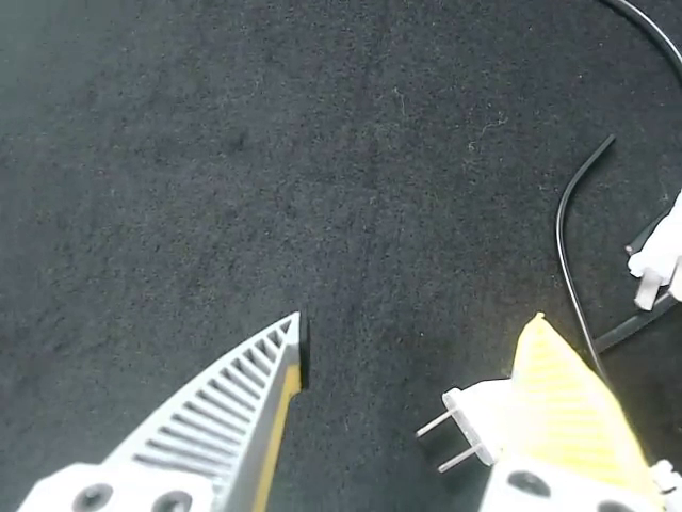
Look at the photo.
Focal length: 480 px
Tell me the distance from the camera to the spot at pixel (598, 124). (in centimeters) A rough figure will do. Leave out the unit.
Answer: 20
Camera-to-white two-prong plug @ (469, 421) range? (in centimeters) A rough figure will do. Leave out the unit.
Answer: 15
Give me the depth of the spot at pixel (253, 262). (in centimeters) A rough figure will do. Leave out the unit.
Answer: 20
